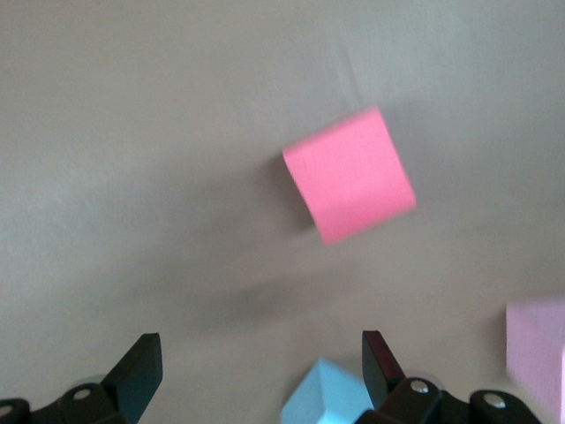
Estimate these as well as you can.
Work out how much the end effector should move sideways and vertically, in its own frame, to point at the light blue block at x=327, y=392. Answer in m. Right: 0.044 m, down: 0.084 m.
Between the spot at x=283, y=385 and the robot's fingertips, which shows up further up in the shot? The robot's fingertips.
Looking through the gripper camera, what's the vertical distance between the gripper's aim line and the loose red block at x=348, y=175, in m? Up: 0.077 m.
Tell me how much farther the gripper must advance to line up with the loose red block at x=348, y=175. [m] 0.041 m.
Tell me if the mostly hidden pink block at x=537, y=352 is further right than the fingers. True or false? True.
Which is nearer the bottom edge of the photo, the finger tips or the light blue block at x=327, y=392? The light blue block at x=327, y=392.
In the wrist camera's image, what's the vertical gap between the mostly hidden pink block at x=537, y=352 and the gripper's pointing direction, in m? Down: 0.051 m.
